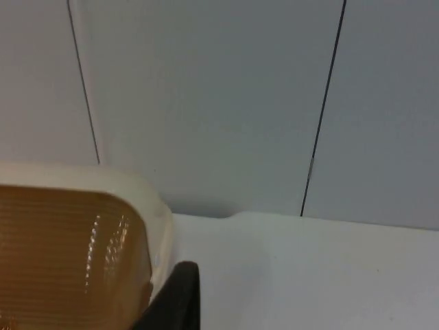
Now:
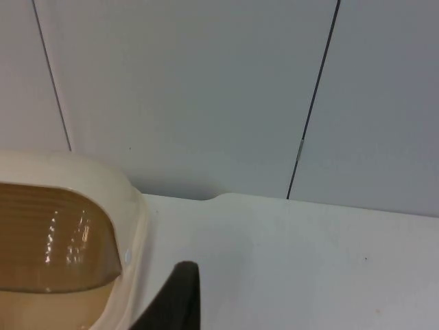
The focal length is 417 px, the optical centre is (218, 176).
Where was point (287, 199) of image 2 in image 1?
[301, 216]
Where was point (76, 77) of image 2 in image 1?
[108, 106]
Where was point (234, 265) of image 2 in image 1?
[253, 277]
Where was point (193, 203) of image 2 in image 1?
[212, 221]
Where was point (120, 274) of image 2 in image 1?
[150, 275]
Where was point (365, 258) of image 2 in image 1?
[378, 270]
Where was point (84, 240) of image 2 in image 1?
[122, 242]
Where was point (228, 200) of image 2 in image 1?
[246, 218]
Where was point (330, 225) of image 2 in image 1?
[344, 240]
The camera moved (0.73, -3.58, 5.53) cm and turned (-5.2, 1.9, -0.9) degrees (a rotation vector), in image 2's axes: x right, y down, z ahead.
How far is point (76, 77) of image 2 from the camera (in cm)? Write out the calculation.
Same point in image 1: (108, 106)
Lens distortion: small
Without the rotation = (108, 106) rotated by (5.2, -1.9, 0.9) degrees = (92, 64)
Disparity in x = 92 − 76 = 16 px
Pixels from centre = 92 − 218 = -126 px
Depth = (focal length × move right − pixels from centre × move ahead) ÷ disparity = (417 × 0.73 − (-126) × 5.53) ÷ 16 = (304.41 − (-696.78)) ÷ 16 = 1001.19 ÷ 16 = 62.6 cm
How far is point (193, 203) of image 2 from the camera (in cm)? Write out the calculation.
Same point in image 1: (212, 221)
Lens distortion: small
Without the rotation = (212, 221) rotated by (5.2, -1.9, 0.9) degrees = (198, 183)
Disparity in y = 183 − 203 = -20 px
Pixels from centre = 183 − 176 = 7 px
Depth = (focal length × move down − pixels from centre × move ahead) ÷ disparity = (417 × (-3.58) − 7 × 5.53) ÷ (-20) = (-1492.86 − 38.71) ÷ (-20) = -1531.57 ÷ (-20) = 76.6 cm
